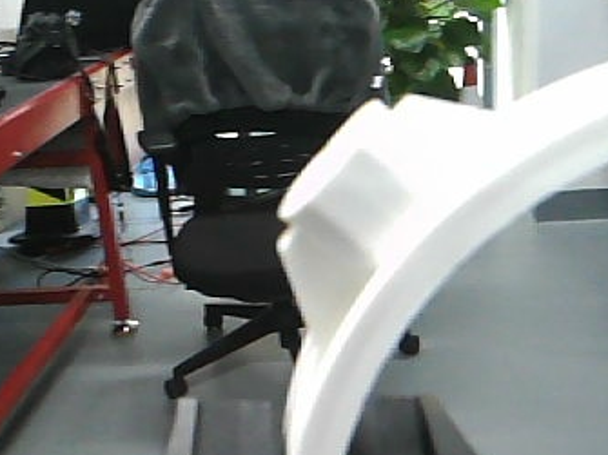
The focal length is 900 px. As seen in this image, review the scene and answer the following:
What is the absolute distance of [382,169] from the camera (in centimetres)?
9.6

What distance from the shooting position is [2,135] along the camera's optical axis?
6.284 feet

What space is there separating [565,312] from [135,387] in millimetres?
1165

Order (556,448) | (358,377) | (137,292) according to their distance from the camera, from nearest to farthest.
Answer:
(358,377), (556,448), (137,292)

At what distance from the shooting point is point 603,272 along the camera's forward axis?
266.1 cm

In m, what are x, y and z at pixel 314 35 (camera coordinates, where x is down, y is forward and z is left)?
(-0.488, 2.272, -0.027)

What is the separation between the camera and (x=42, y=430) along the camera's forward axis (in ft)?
7.124

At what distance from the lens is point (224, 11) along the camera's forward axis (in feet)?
7.404

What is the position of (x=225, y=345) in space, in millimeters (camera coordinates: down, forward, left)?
(294, 2236, 195)

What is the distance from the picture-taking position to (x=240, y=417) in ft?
0.327

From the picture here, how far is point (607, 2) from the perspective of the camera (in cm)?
275.8

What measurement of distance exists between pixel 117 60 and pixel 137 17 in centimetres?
24.3

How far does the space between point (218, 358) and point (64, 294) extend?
0.628m

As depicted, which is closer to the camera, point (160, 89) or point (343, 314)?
point (343, 314)

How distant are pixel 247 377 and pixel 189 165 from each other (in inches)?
22.61

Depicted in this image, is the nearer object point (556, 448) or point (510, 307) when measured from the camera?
point (556, 448)

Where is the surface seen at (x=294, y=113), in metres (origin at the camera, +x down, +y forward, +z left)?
(-0.296, 2.317, 0.024)

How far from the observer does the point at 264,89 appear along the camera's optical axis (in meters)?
2.283

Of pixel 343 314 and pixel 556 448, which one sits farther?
pixel 556 448

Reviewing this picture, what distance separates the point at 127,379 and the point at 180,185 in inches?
20.82

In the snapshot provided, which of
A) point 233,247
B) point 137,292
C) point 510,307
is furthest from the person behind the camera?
point 137,292

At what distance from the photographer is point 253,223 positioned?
7.336 feet

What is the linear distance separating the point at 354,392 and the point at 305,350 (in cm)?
1.7
